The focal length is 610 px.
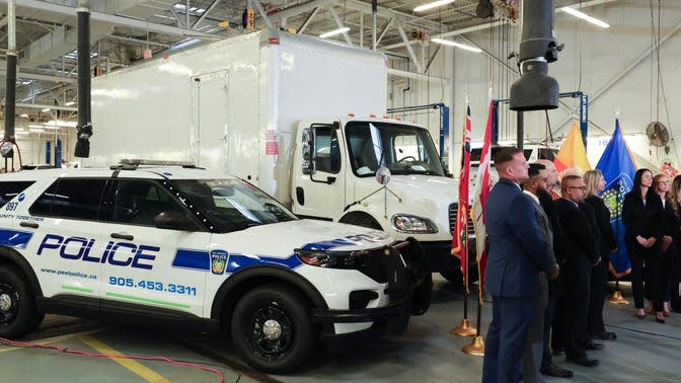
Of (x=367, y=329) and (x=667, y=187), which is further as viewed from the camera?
(x=667, y=187)

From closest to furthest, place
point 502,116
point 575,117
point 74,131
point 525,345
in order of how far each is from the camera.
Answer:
1. point 525,345
2. point 575,117
3. point 502,116
4. point 74,131

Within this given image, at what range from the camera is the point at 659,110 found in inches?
768

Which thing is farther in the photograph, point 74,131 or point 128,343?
point 74,131

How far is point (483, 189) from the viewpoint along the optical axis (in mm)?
5380

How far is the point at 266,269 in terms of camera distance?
4.76 m

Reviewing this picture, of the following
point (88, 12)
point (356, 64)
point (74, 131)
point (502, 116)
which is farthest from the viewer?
point (74, 131)

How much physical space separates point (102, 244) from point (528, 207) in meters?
3.57

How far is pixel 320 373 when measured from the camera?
16.1 feet

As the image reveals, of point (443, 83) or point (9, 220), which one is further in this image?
point (443, 83)

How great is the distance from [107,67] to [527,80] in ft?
30.9

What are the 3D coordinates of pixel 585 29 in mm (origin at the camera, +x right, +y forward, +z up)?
(8401, 21230, 5546)

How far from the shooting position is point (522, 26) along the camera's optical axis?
5.25 metres

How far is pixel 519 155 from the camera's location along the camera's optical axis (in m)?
4.07

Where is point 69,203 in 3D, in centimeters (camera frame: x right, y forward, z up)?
(-251, 564, -11)

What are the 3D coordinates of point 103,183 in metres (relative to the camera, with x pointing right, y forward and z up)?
(-2.18, 5.61, 0.07)

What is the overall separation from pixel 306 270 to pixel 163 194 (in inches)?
62.0

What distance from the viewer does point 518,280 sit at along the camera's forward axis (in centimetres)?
391

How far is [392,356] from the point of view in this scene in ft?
17.8

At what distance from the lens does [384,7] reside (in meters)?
21.5

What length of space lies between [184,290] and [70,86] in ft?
90.6

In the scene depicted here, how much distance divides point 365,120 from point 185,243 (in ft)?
11.8

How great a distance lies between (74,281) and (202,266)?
1334mm
